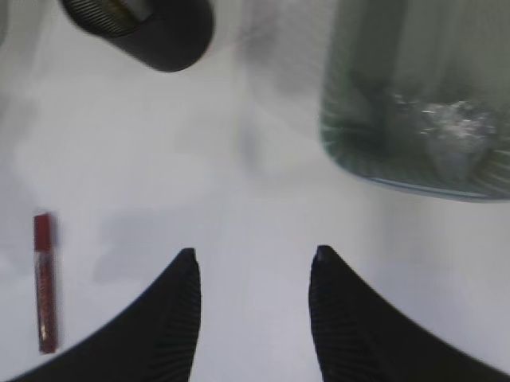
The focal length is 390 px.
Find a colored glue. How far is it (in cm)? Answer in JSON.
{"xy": [45, 282], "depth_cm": 37.0}
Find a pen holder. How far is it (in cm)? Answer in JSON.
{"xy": [160, 27], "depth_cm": 26.9}
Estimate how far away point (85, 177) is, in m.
0.37
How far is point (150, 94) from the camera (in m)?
0.35
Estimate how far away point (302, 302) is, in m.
0.34
